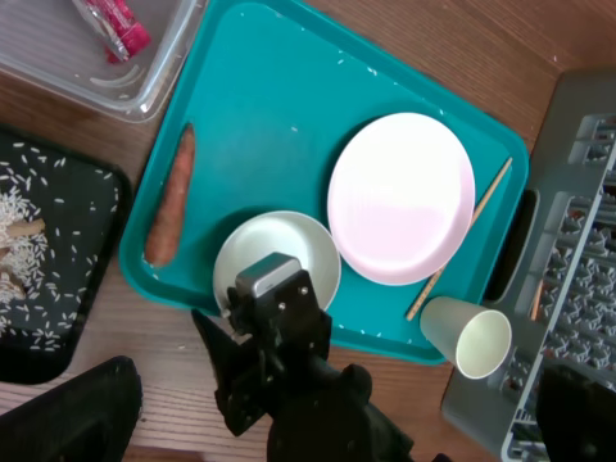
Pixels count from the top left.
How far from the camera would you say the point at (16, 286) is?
Close to 35.4 cm.
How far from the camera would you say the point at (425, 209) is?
Close to 47.3 cm.
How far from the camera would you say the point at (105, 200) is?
Close to 36.8 cm.
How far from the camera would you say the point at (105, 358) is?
Close to 39.6 cm.
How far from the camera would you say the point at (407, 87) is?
Close to 44.4 cm.
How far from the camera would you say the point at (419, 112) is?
Close to 45.5 cm.
